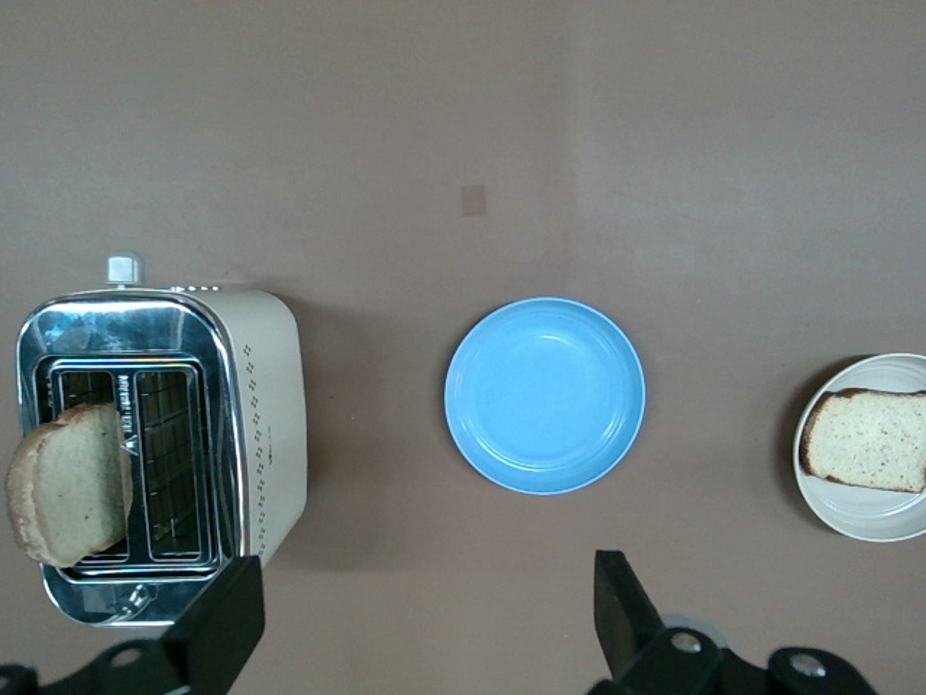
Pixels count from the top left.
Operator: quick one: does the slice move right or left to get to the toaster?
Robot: left
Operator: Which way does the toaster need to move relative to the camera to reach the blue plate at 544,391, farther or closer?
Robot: farther
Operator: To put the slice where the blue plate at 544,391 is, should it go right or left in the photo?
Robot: left
